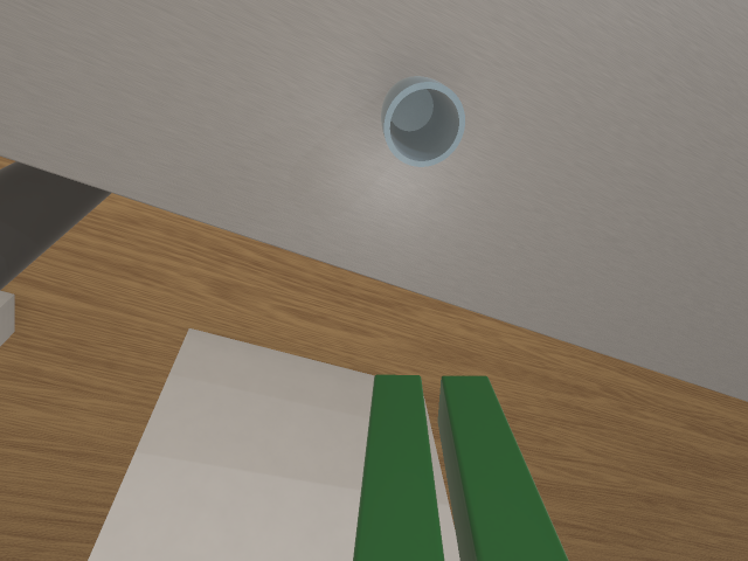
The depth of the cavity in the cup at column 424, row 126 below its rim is 5.2 centimetres.
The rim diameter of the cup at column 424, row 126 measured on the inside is 4.1 centimetres.
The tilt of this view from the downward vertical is 34°.
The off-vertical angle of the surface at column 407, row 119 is 90°.
